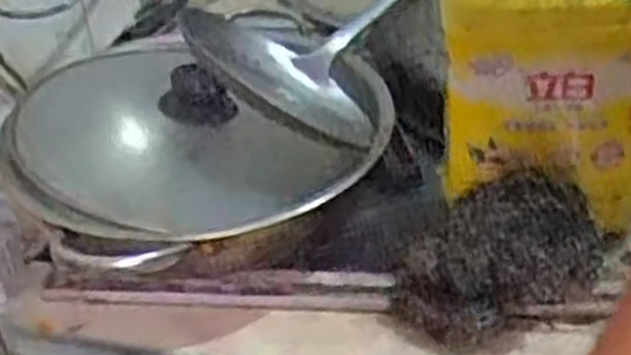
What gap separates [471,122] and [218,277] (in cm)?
21.2

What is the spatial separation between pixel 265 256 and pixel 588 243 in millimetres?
237

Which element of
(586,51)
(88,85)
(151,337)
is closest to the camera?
(586,51)

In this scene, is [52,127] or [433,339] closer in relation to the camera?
[433,339]

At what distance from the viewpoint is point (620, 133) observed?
2.124 ft

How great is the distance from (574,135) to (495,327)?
0.456ft

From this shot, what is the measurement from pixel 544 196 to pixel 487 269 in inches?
2.54

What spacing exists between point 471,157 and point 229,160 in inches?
6.80

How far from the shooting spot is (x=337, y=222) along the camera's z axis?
0.743m

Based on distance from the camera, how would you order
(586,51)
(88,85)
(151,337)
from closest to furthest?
(586,51)
(151,337)
(88,85)

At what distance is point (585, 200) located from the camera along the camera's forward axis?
2.150 feet

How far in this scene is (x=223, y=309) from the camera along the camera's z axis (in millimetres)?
685

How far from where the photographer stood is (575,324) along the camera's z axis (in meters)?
0.650

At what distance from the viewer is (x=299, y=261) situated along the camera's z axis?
736mm

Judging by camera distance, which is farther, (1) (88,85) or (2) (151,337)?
(1) (88,85)

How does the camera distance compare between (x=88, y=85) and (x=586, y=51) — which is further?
(x=88, y=85)

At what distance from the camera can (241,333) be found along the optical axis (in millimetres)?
669

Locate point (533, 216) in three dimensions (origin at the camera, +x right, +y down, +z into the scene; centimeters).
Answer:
(14.6, 2.6, 64.4)

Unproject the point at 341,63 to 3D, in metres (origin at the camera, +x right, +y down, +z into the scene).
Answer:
(0.022, -0.095, 0.816)

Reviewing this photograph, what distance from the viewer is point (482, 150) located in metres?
0.666

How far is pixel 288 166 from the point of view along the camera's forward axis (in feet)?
2.285

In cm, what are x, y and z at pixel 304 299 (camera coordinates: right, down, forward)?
(-0.8, 8.5, 68.7)

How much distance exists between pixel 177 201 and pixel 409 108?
0.243 meters
